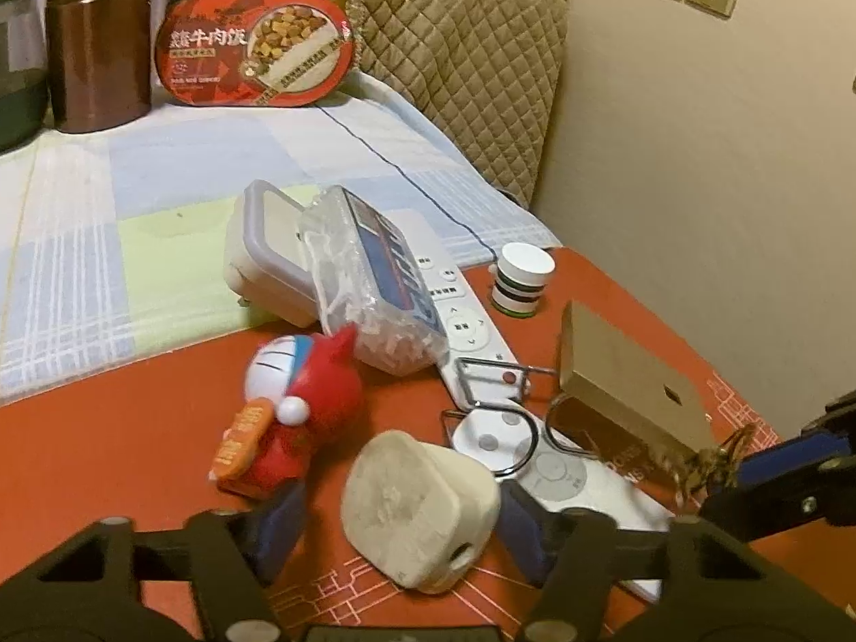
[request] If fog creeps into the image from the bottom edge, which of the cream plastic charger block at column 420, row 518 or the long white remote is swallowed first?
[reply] the cream plastic charger block
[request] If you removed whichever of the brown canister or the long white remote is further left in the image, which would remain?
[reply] the long white remote
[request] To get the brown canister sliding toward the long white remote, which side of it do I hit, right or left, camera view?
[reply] left
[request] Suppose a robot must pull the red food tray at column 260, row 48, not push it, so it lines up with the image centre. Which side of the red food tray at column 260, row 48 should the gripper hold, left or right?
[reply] right
